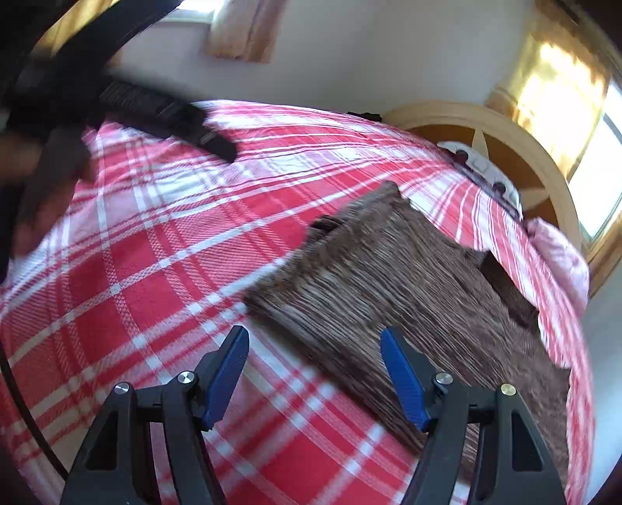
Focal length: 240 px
Work out how far the red plaid bedspread near (156, 272) is from the camera's viewpoint. Measure in metres. Leave out the unit. Answer: 0.131
Point (478, 327) or point (215, 439): which one is farther away from the camera? Answer: point (478, 327)
How far into the scene is point (136, 363), counting from the camera, in metres? Leave out the unit. Answer: 0.091
